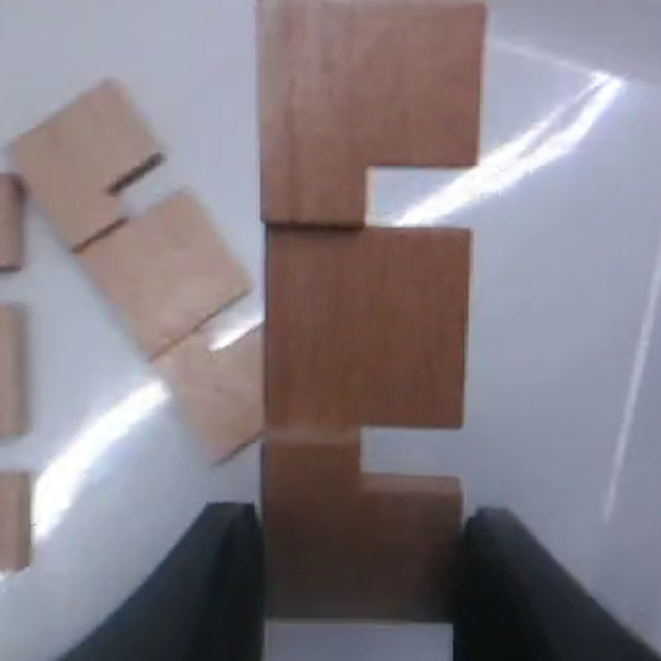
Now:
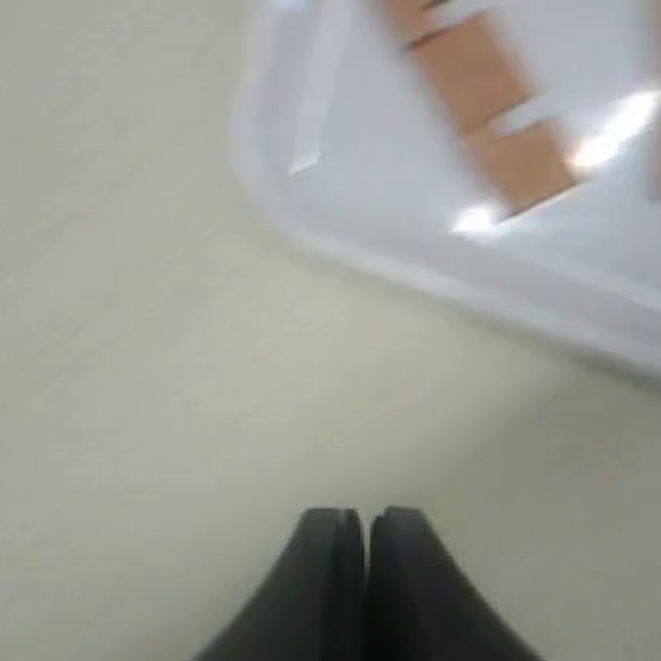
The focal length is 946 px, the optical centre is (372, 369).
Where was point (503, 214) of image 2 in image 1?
out of view
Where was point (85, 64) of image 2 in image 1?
out of view
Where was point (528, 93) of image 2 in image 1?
out of view
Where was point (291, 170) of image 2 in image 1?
out of view
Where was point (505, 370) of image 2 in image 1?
out of view
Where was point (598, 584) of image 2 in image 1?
out of view
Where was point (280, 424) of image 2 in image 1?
out of view
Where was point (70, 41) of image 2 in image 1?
out of view
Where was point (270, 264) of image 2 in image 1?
out of view
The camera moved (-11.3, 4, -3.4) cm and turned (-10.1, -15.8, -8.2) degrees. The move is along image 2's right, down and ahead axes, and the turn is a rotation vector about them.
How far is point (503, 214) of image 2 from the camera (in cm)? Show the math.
Match in image 1: out of view, so can't triangulate
Depth: about 24.8 cm
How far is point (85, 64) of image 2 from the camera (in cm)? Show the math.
Match in image 1: out of view, so can't triangulate
Depth: about 27.2 cm
